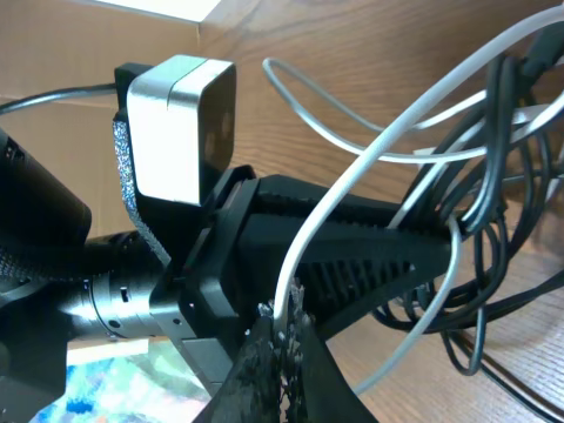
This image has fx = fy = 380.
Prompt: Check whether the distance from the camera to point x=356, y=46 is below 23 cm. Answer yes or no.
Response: no

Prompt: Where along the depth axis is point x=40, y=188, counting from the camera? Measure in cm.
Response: 15.7 cm

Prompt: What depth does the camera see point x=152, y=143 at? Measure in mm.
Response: 124 mm

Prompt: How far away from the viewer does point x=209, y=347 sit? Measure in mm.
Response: 136 mm

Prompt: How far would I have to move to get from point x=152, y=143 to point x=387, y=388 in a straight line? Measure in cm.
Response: 30.8 cm

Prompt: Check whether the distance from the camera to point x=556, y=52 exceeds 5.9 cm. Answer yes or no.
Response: yes

